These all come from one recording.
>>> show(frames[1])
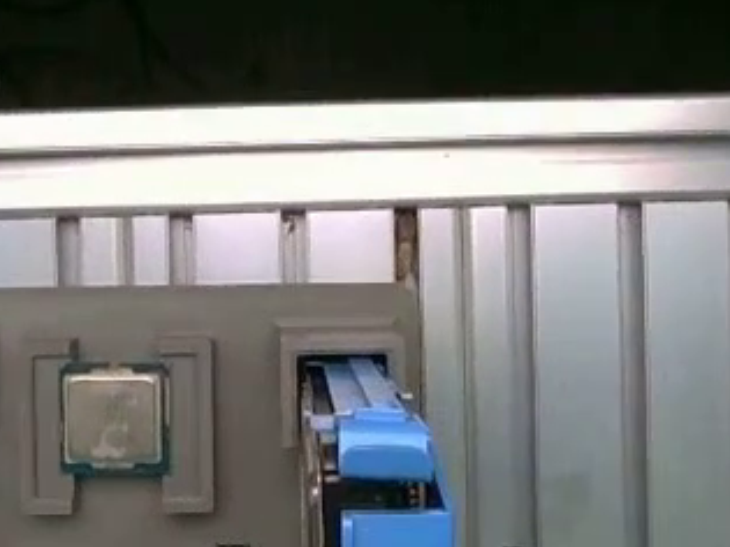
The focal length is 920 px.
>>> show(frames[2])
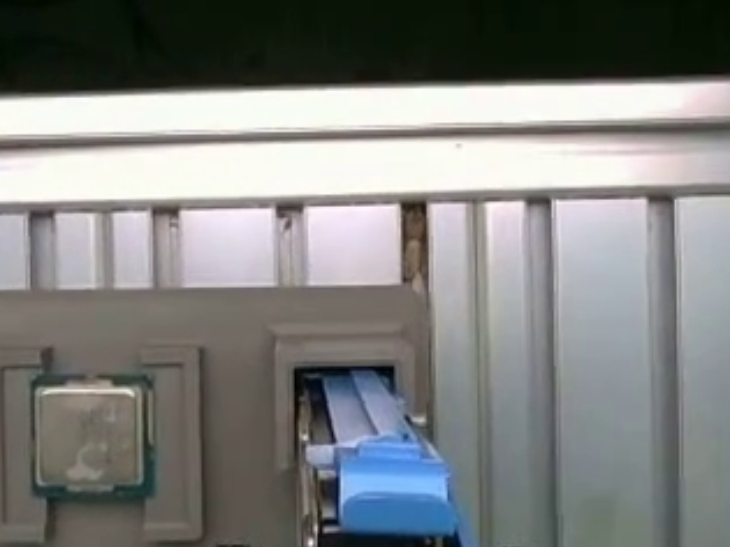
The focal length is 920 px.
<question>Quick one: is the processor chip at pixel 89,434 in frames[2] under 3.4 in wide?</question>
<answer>yes</answer>
